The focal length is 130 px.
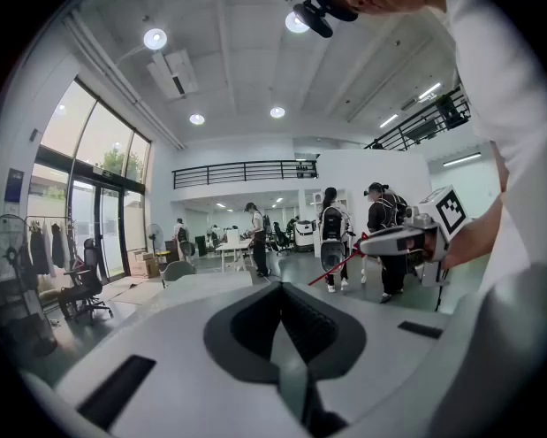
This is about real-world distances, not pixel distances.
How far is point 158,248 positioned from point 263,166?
14.705 feet

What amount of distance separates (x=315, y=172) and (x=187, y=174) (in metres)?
5.069

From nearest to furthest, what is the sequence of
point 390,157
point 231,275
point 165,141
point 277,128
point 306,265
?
point 231,275
point 390,157
point 306,265
point 165,141
point 277,128

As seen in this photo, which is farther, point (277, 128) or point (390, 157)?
point (277, 128)

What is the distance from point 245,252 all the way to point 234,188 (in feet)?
7.598

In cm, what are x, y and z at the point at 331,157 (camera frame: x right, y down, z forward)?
(184.5, -195.6, 382.5)

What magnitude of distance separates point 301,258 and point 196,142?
231.56 inches

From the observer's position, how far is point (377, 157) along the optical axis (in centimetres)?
230.4

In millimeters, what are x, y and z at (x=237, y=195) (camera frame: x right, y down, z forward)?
(-1328, -875, 4776)

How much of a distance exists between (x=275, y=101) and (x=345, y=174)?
386.9 cm

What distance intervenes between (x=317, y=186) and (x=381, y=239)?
17.469 feet

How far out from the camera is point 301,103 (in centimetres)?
425.1

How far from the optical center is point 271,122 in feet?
15.791

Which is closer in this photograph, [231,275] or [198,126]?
[231,275]

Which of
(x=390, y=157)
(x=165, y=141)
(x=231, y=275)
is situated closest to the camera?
(x=231, y=275)

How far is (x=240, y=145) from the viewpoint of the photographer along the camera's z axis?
16.042 feet

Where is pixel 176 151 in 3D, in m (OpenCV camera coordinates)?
(-3.989, -2.742, 4.479)

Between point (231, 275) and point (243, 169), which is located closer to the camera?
point (231, 275)

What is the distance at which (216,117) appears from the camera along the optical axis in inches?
166.51

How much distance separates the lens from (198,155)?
4655 millimetres

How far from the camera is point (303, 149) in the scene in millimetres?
5743

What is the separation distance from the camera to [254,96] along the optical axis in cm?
377.4

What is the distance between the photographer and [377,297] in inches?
51.88
